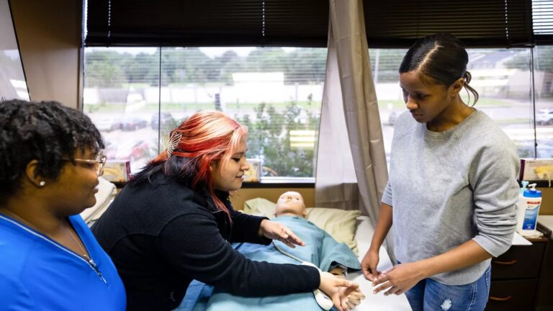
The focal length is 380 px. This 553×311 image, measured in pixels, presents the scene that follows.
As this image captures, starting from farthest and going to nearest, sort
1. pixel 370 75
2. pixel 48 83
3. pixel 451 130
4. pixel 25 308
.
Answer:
pixel 48 83
pixel 370 75
pixel 451 130
pixel 25 308

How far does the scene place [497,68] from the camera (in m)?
2.50

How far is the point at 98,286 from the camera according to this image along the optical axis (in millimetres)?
868

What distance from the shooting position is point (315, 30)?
2.44m

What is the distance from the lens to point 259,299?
1149 mm

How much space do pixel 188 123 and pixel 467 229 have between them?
898 millimetres

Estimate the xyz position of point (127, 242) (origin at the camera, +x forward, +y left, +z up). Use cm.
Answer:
(105, 41, -24)

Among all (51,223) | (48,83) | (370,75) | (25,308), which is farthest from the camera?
(48,83)

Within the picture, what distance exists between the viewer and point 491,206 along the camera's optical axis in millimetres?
1019

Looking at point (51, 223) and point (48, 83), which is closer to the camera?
point (51, 223)

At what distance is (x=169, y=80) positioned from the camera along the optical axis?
8.42ft

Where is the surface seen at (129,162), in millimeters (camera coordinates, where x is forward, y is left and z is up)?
(2434, 936, -43)

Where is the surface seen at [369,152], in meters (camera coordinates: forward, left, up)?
(1.98, -0.48, 0.01)

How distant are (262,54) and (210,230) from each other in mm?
1748

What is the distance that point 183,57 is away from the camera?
2.55 m

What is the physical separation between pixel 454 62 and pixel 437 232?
490mm

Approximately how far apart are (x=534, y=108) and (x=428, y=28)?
2.86 ft

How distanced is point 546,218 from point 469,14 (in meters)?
1.32

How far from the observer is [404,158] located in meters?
1.23

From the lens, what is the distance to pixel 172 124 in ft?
8.42

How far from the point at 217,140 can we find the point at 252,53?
151cm

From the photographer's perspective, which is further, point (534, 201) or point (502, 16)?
point (502, 16)

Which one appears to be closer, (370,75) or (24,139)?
(24,139)
